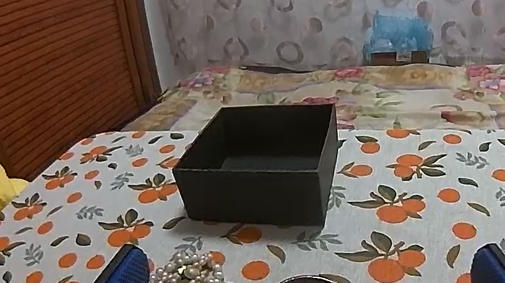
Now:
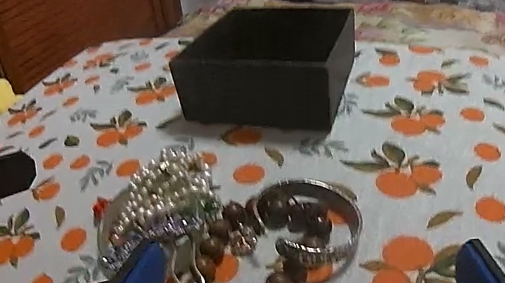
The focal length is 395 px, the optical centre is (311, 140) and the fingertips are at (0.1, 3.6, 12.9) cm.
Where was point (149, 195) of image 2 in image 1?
out of view
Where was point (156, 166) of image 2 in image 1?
[173, 269]
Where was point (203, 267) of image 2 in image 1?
out of view
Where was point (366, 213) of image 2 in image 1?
out of view
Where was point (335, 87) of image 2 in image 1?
[324, 184]
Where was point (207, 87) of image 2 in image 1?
[209, 192]
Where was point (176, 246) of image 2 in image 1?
out of view
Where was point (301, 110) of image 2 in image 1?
[296, 209]
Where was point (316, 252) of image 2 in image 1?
out of view
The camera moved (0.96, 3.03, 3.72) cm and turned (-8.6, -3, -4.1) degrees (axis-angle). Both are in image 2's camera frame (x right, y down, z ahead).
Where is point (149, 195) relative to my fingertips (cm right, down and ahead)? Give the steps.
In image 1: out of view, so can't triangulate
Estimated depth ≈ 23.2 cm
Right of the camera ≈ -10.2 cm
Down from the camera ≈ 3.5 cm
From the fingertips = (right, down, depth) - fingertips = (-10.2, 3.5, 23.2) - (0.1, 3.6, 12.9) = (-10.3, -0.1, 10.3) cm
Would the fingertips close on that exact spot? no
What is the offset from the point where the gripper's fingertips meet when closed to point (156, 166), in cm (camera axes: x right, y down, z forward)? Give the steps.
In image 1: (173, 269)
Lens distortion: too large to triangulate
Estimated depth ≈ 25.3 cm
Right of the camera ≈ -10.5 cm
Down from the camera ≈ 1.8 cm
From the fingertips = (right, down, depth) - fingertips = (-10.5, 1.8, 25.3) - (0.1, 3.6, 12.9) = (-10.6, -1.8, 12.4) cm
Would the fingertips close on that exact spot? no
